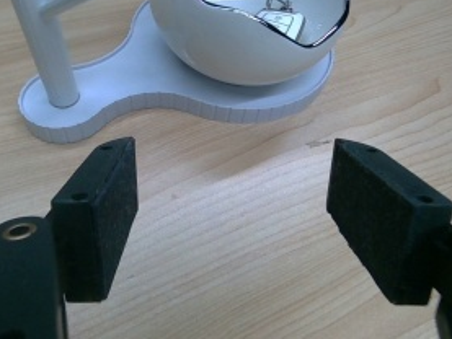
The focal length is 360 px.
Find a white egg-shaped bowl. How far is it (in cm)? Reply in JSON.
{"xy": [239, 30], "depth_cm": 19.0}
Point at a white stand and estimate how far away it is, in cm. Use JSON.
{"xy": [72, 98], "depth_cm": 23.4}
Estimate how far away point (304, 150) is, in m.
0.249
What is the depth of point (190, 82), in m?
0.257
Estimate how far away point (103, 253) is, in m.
0.073
